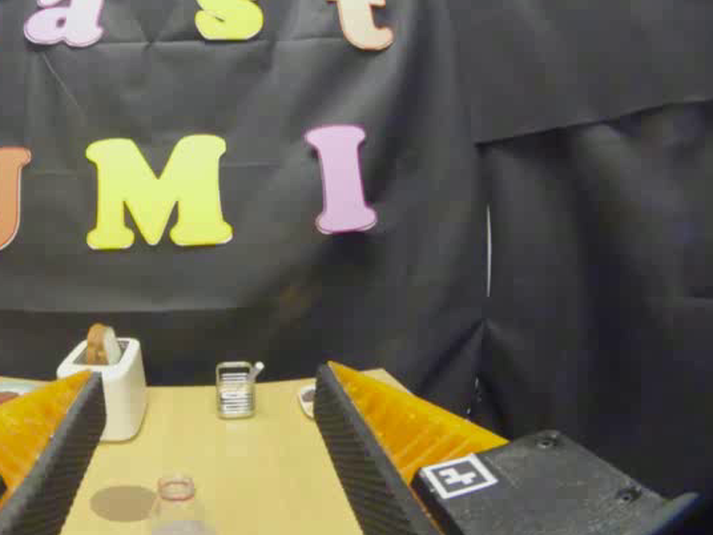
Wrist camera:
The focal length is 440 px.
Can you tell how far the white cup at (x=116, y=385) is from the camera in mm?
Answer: 593 mm
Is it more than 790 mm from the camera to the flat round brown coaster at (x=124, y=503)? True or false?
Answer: false
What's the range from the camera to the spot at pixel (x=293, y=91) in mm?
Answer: 1039 mm
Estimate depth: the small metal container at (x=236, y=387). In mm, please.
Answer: 780 mm
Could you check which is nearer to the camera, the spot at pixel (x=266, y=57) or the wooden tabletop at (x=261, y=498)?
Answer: the wooden tabletop at (x=261, y=498)
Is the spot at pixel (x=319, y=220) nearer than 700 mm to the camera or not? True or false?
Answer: false
